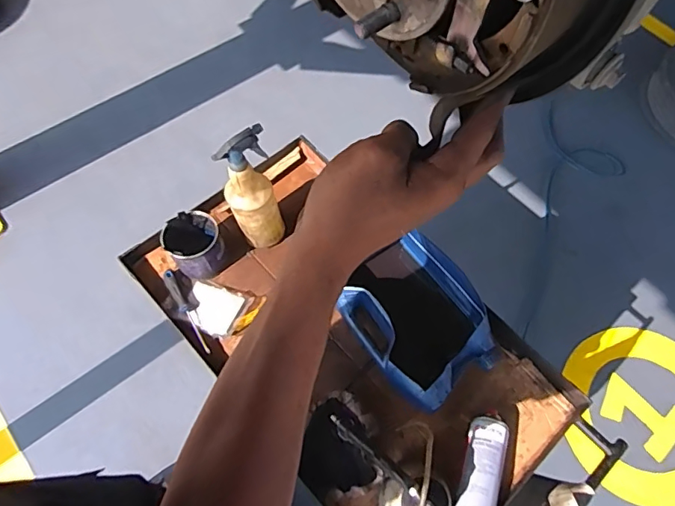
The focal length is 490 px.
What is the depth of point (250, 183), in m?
0.85
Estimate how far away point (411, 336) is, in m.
0.86
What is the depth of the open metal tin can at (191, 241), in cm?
94.8
